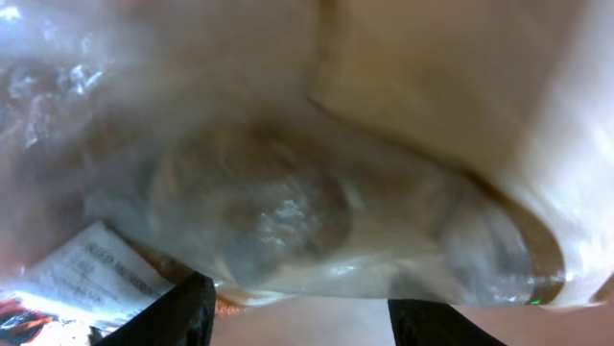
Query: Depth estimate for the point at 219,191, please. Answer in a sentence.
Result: Its depth is about 87 millimetres.
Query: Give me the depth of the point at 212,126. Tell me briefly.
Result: 84 millimetres from the camera.
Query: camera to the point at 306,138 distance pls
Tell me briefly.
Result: 88 millimetres, roughly.
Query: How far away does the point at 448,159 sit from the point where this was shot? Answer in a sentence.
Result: It's about 96 millimetres away.
